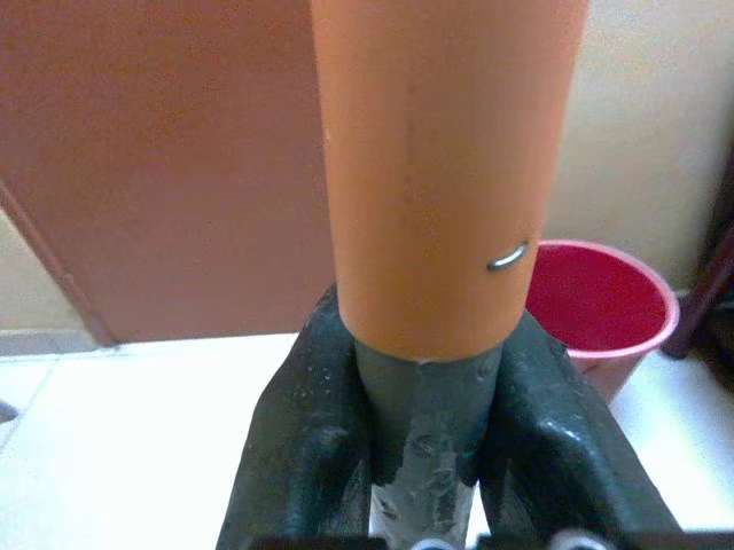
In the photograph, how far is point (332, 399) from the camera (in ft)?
0.200

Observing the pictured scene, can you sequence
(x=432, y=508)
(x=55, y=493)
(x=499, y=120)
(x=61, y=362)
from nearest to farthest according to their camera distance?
(x=499, y=120) → (x=432, y=508) → (x=55, y=493) → (x=61, y=362)

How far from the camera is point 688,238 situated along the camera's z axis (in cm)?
92.0

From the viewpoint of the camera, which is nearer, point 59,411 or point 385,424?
point 385,424

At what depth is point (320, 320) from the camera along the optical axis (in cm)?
7.3

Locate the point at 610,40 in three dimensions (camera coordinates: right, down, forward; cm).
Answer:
(34.7, -34.3, 67.2)

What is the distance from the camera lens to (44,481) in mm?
854

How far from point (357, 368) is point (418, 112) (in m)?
0.036

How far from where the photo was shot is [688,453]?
824mm

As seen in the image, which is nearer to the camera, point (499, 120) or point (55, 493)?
point (499, 120)

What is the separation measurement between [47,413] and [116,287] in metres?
0.295

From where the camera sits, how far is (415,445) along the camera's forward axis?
6.6cm

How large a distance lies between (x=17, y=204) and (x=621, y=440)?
1.063m

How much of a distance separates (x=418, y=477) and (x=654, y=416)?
39.26 inches

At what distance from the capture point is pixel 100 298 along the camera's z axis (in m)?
0.998

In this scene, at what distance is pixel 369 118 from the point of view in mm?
55

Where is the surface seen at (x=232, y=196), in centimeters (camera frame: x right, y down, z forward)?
(-25.3, -14.5, 84.4)

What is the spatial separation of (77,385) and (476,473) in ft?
3.810

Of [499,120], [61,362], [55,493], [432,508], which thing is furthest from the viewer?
[61,362]

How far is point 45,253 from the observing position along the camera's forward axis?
3.006ft

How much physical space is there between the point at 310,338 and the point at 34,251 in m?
1.069

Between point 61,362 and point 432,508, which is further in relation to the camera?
point 61,362

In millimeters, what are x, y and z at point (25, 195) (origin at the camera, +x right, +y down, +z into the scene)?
(-634, -149, 845)
